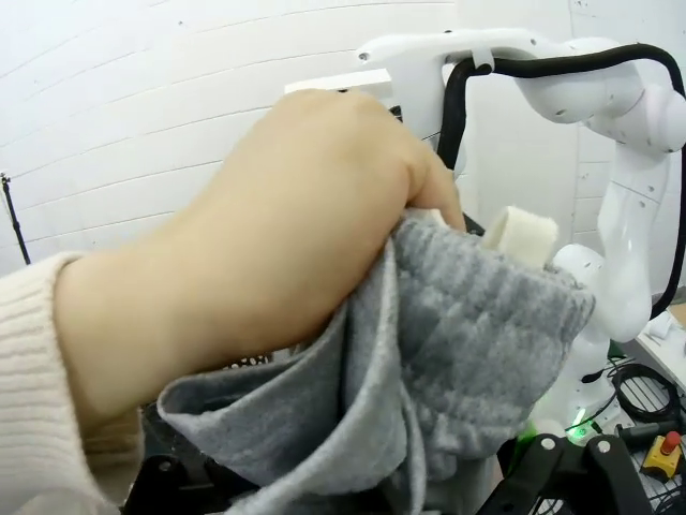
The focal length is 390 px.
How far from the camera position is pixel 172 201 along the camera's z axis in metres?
1.651

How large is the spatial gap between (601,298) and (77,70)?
83.30 inches

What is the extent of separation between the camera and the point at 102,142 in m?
1.515

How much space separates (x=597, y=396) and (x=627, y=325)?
24.9 centimetres

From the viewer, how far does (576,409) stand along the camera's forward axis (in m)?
0.671

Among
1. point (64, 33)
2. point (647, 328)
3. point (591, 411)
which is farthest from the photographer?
point (64, 33)

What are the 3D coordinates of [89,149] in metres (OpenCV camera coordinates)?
(-1.197, -0.537, 1.516)

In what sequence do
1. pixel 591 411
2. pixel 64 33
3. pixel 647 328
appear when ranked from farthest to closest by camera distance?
pixel 64 33, pixel 647 328, pixel 591 411

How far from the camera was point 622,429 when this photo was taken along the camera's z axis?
631 mm

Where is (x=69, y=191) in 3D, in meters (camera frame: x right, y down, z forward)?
(-1.356, -0.355, 1.575)

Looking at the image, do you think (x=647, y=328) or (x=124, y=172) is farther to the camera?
(x=124, y=172)

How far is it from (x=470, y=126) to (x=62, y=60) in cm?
195.4

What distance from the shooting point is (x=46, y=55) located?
129.9 cm

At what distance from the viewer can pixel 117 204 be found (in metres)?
1.626

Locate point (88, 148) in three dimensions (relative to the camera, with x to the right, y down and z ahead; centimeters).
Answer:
(-120.3, -54.3, 151.4)

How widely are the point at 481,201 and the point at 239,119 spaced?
45.01 inches

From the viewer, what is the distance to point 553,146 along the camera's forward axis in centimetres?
158.4

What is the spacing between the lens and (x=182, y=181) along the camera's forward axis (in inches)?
64.06

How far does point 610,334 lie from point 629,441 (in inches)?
11.80

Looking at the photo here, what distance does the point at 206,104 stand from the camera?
152.4 cm

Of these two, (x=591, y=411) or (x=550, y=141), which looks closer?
(x=591, y=411)

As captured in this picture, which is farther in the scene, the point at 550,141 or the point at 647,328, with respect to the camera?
the point at 550,141

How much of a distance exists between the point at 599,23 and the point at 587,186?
87.0cm
